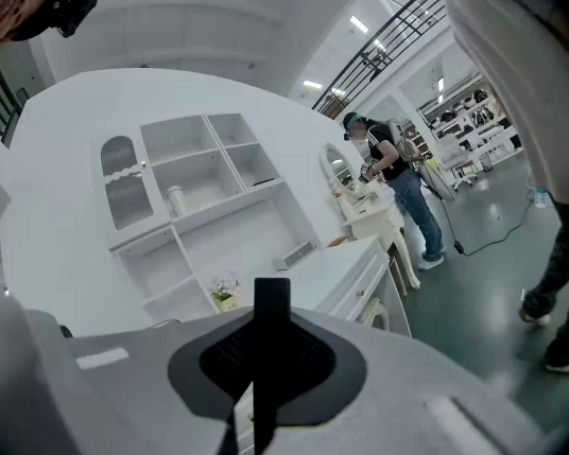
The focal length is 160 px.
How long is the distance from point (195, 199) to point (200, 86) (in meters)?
1.282

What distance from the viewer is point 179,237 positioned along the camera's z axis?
0.812 m

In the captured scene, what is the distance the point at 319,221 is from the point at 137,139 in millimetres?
1381

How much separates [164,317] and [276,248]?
2.600 ft

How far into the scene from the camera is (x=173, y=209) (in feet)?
2.312

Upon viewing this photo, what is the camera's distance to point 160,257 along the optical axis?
71.8cm

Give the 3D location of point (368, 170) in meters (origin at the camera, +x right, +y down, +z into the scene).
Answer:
(0.724, -0.488, 1.255)

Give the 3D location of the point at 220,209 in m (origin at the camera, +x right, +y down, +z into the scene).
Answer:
(-0.350, -0.099, 0.834)

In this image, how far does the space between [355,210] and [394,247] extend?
1041 mm

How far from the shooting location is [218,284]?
2.230ft

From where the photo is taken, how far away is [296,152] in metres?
1.498

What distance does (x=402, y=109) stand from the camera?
8.194ft

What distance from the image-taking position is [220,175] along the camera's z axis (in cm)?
95.0

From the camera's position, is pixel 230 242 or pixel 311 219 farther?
pixel 311 219

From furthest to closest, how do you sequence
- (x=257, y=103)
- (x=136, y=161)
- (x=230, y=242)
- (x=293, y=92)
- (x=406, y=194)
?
(x=293, y=92) → (x=257, y=103) → (x=406, y=194) → (x=230, y=242) → (x=136, y=161)

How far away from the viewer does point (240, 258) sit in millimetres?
953

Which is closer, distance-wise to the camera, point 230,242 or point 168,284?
point 168,284

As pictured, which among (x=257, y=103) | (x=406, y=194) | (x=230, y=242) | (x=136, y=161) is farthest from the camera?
(x=257, y=103)

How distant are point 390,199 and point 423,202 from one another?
29.3cm

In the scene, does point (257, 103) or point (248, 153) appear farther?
point (257, 103)

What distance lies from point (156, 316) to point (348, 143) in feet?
9.277

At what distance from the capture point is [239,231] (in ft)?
3.292

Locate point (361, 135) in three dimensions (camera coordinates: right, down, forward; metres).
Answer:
(0.723, -0.855, 1.307)
